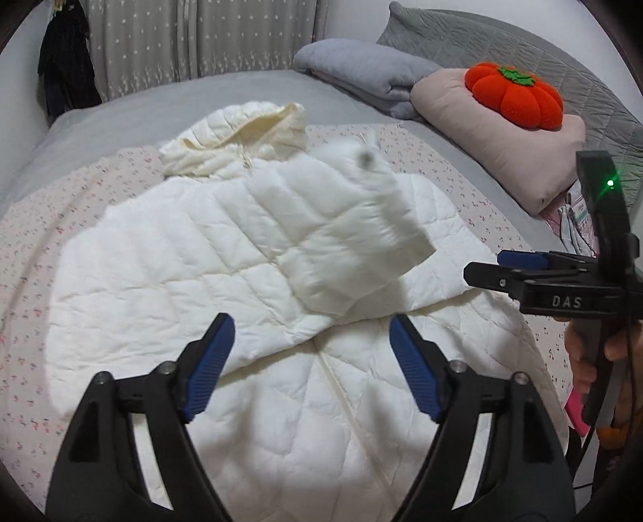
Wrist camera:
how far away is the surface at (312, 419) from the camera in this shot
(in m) 0.147 m
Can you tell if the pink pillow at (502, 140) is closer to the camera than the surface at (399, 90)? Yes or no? Yes
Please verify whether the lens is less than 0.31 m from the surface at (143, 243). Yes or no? Yes
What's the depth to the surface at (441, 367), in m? 0.073 m
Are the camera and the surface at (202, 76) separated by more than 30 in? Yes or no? Yes
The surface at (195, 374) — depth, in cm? 7.1 cm
